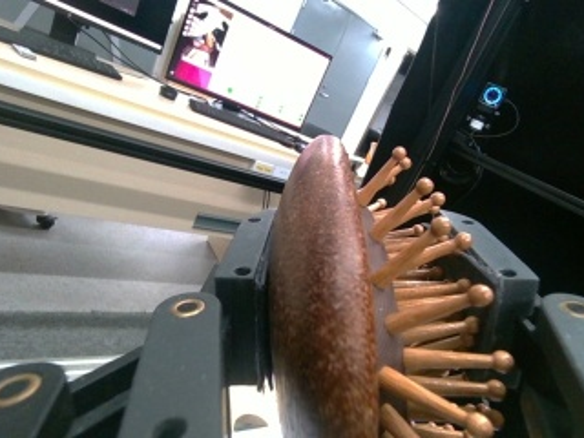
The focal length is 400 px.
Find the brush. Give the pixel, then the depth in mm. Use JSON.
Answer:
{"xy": [331, 302], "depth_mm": 67}

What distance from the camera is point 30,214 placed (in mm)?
1758

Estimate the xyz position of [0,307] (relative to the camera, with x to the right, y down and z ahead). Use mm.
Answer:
(-900, 275, 1278)

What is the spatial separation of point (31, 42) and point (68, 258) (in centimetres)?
78.4

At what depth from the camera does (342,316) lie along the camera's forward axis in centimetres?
6.6

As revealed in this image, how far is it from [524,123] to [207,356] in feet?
4.81

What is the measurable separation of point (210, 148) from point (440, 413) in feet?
4.34

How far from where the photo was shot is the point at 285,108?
69.37 inches

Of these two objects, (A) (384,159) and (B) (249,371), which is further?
(A) (384,159)

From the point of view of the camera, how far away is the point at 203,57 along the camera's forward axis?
154.9cm

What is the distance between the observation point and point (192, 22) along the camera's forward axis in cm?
148.0

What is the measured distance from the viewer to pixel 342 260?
0.07 meters

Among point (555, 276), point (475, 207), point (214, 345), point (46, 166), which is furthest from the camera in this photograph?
point (475, 207)

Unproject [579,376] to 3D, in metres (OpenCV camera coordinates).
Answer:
(0.042, 0.023, 0.055)

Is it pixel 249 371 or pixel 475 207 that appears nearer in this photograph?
pixel 249 371

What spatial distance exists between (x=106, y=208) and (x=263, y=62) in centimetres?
83.5

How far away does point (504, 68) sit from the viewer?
1.31 metres

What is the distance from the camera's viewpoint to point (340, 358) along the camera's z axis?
0.06m
